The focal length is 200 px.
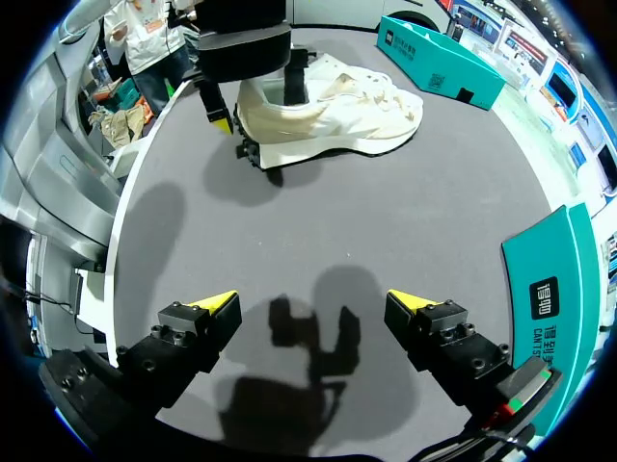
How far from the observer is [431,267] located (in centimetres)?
21.3

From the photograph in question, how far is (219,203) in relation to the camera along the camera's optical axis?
0.245 m

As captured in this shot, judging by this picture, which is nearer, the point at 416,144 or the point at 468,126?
the point at 416,144

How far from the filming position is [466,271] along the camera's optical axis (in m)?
0.208

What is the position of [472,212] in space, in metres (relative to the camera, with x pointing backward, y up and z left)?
(-0.244, 0.014, -0.246)

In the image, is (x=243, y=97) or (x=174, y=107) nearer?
(x=243, y=97)

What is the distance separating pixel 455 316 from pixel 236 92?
486 mm

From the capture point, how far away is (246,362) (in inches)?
6.68

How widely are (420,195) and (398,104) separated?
0.133 metres

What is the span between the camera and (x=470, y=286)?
200 millimetres

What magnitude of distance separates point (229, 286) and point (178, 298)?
0.073 metres

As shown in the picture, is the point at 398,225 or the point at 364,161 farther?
the point at 364,161

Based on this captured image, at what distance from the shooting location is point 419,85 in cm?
37.7

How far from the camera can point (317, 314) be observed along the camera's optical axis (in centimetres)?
19.4

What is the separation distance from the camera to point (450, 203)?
24.9 centimetres

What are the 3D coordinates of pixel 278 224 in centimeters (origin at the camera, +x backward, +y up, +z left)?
(-23.4, -0.4, 4.0)

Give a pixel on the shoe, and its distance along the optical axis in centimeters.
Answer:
[328,115], 21.5 centimeters

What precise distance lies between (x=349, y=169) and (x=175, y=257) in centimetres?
25.6
